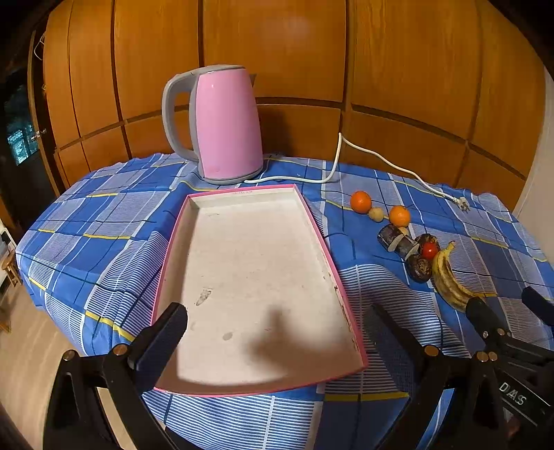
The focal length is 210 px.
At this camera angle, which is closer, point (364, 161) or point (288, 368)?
point (288, 368)

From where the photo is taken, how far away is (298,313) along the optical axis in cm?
20.9

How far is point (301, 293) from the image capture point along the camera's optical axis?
0.227 m

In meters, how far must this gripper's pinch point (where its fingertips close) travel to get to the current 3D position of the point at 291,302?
0.095

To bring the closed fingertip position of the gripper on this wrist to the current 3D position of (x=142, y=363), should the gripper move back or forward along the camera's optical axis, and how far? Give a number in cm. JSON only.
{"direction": "back", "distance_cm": 7.2}

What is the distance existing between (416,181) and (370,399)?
1.708 ft

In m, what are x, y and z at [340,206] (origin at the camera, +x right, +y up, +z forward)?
(0.114, 0.060, 0.356)

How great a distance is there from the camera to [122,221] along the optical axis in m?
0.345

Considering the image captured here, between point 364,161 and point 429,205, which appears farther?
point 364,161

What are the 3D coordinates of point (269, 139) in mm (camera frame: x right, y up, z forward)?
(-15, 273, 525)

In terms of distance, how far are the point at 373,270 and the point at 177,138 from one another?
39.2 cm

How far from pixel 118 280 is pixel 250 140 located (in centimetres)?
33.3

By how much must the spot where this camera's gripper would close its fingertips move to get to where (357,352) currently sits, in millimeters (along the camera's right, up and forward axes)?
(71, -61, 25)

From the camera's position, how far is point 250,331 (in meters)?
0.194

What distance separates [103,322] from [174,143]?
32.6 centimetres

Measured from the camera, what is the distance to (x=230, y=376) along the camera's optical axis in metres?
0.159

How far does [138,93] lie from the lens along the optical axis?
465mm

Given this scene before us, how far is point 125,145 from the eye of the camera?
23.84 inches

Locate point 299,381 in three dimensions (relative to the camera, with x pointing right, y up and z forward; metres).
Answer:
(0.021, -0.122, 0.156)

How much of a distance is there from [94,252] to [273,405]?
1.208 feet

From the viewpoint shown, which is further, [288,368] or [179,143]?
[179,143]

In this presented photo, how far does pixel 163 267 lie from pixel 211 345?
0.101 metres

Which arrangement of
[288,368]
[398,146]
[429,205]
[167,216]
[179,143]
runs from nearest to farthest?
[288,368], [167,216], [179,143], [429,205], [398,146]

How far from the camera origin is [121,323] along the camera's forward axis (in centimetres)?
16.6

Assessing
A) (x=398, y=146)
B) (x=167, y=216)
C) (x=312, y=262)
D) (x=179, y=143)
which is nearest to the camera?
(x=312, y=262)

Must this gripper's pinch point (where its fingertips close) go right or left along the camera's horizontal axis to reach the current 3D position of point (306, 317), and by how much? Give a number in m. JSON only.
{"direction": "right", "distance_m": 0.032}

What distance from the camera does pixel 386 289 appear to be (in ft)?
0.671
